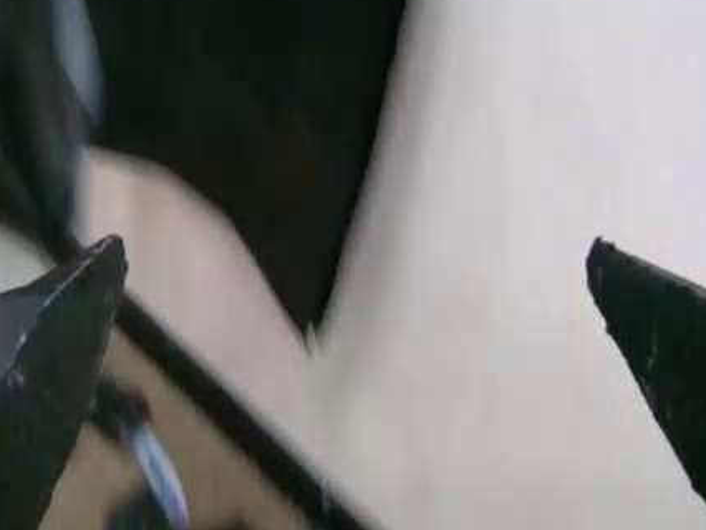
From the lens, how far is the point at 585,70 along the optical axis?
0.33 meters

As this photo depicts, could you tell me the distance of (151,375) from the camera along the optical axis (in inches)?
25.46

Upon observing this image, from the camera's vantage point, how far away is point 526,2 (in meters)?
0.34

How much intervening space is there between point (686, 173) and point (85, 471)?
564 mm

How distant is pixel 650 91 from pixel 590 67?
33 millimetres

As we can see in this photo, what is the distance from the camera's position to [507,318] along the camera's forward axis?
397 millimetres

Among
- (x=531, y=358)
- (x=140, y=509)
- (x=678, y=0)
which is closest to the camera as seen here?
(x=678, y=0)

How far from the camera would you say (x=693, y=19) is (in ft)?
0.98

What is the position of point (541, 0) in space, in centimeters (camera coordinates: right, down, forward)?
(11.3, -12.0, 33.3)

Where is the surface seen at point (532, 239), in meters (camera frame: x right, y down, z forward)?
(0.119, -0.013, 0.373)

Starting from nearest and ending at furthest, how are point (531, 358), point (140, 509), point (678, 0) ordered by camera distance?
point (678, 0) → point (531, 358) → point (140, 509)

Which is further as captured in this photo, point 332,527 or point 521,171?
point 332,527

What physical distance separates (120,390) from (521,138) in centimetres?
50.1

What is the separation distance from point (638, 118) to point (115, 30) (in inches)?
16.22

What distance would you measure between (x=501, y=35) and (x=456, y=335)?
167 mm

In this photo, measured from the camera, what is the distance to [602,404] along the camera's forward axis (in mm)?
380

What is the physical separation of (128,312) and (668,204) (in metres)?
0.57

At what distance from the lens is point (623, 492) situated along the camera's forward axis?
1.275 ft

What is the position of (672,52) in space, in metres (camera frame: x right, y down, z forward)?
(0.173, -0.088, 0.308)

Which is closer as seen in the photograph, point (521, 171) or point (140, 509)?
point (521, 171)

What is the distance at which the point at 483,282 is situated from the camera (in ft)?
1.31

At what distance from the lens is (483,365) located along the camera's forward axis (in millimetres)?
417

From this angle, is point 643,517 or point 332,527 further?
point 332,527
